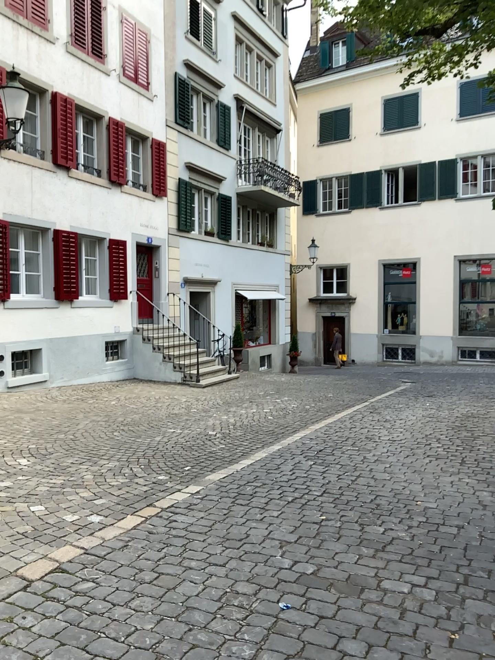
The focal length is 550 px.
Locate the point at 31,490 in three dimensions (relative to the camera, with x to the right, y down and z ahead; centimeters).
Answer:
(-170, 126, 428)

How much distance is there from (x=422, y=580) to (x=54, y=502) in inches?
102

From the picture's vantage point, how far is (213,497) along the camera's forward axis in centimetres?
426

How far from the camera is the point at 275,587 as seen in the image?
112 inches

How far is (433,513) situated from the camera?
155 inches

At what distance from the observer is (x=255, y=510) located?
3.98 m

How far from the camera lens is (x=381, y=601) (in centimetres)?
272

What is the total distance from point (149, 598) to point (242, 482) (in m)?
1.97

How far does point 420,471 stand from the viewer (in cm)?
493

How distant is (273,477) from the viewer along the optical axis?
4805 mm

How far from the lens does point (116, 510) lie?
393 centimetres

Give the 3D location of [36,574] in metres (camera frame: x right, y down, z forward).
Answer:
(-1.14, 1.33, 2.95)

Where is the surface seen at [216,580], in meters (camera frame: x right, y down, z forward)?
(-0.17, 1.34, 2.92)

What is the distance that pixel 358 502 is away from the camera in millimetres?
4148
